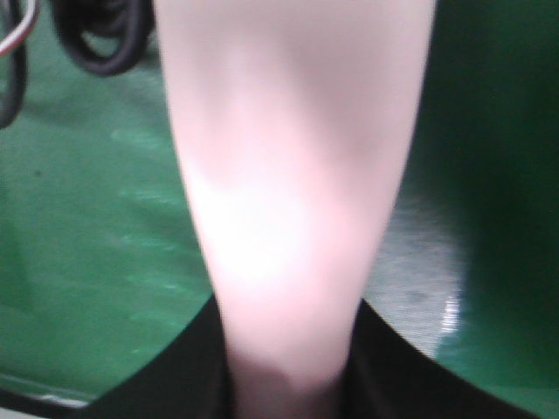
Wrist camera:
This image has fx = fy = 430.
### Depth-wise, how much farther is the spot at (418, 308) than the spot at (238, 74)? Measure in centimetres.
10 cm

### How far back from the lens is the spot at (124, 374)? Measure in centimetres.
20 cm

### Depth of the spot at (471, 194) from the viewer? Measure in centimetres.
14 cm

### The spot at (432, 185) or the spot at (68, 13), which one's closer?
The spot at (68, 13)

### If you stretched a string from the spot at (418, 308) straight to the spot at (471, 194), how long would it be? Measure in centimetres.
5 cm

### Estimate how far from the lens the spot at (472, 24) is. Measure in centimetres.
12 cm

